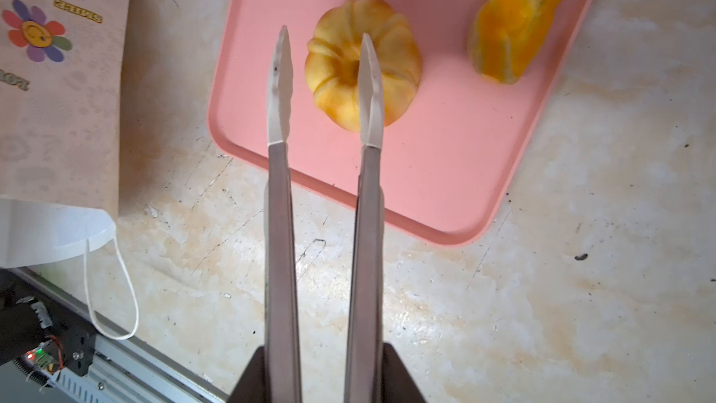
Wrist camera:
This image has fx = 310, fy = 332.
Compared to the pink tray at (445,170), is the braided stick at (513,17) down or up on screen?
up

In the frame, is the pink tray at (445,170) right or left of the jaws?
right

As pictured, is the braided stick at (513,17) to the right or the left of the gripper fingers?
right

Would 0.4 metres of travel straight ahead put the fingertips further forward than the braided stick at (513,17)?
Yep

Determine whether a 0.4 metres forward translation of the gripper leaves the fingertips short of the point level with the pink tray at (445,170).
Nope

